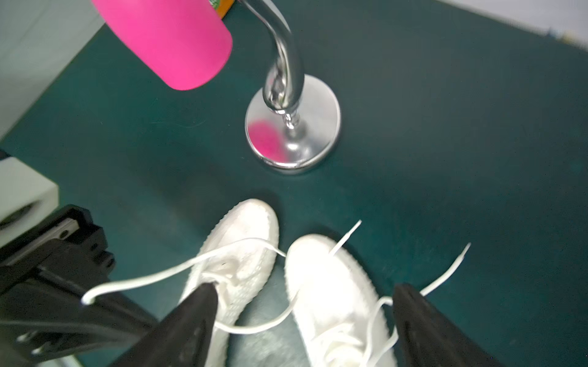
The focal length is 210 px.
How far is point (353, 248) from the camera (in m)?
0.273
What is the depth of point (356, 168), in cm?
30.1
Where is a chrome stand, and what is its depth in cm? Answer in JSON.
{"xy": [291, 147], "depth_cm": 29.7}
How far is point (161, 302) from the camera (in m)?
0.282
